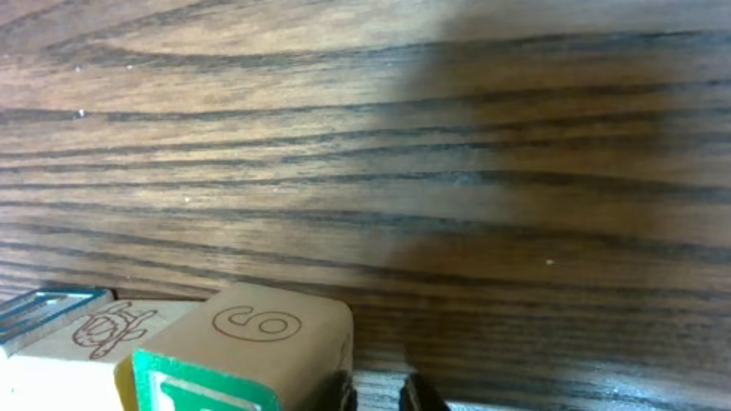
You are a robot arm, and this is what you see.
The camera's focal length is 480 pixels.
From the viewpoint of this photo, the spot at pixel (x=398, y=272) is 0.095 metres away.
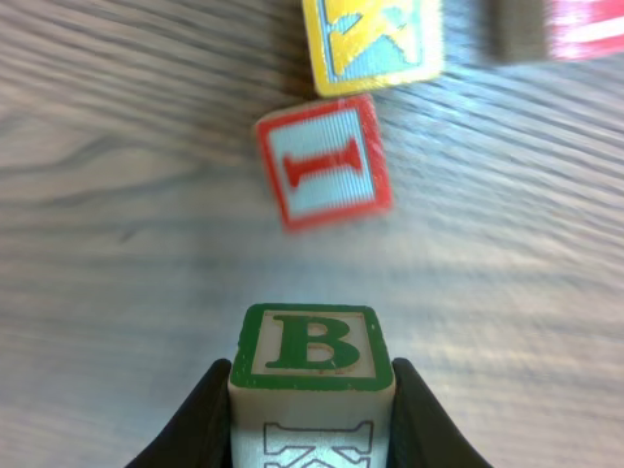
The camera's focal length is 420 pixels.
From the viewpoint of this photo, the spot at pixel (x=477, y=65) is 0.127 metres away.
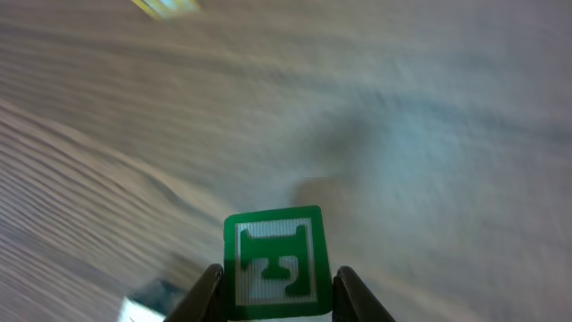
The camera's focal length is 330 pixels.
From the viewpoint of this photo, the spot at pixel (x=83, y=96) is 0.205 metres away.
